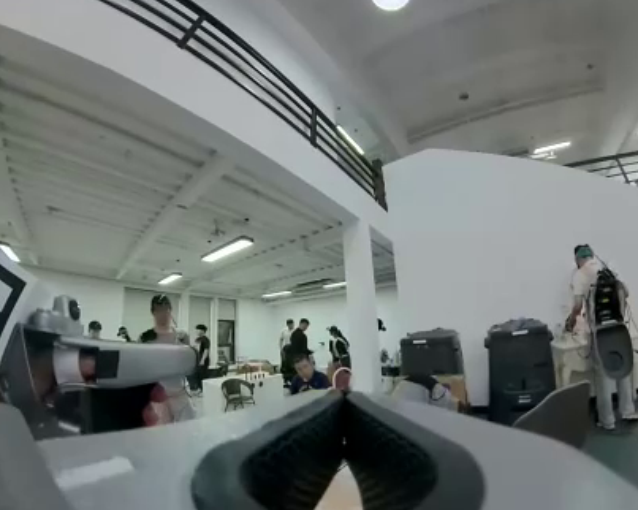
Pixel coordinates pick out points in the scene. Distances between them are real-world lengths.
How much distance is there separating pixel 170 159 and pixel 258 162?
83.0 cm

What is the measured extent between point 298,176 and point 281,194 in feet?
2.208

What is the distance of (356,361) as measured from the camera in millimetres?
2154

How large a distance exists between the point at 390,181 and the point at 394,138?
2.217 meters

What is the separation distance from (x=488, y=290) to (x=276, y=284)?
15.074 ft

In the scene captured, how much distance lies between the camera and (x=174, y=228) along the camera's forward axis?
299.1 centimetres

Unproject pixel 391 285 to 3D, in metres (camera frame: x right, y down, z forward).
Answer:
(1.738, 0.731, 5.457)

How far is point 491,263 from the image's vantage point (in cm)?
230.4

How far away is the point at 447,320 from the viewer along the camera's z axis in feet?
8.081

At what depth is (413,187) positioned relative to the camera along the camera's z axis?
10.372 feet

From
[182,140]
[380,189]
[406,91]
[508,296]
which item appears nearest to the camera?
[182,140]

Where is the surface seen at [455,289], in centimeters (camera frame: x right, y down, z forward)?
(159.2, 38.6, 249.4)

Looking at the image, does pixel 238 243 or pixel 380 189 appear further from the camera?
pixel 380 189

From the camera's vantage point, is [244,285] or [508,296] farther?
[244,285]

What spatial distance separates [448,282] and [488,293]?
479mm

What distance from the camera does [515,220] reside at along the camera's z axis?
2.228 m

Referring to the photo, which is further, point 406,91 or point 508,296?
point 406,91

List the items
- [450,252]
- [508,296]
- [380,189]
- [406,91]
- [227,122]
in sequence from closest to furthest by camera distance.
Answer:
[227,122] < [508,296] < [450,252] < [380,189] < [406,91]

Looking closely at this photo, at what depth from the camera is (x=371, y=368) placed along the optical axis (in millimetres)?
2055

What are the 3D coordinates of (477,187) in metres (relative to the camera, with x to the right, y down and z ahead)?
(1.982, -0.890, 2.596)

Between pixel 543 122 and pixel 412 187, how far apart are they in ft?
16.896

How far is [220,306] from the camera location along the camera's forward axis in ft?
18.857

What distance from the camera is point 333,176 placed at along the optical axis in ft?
7.394
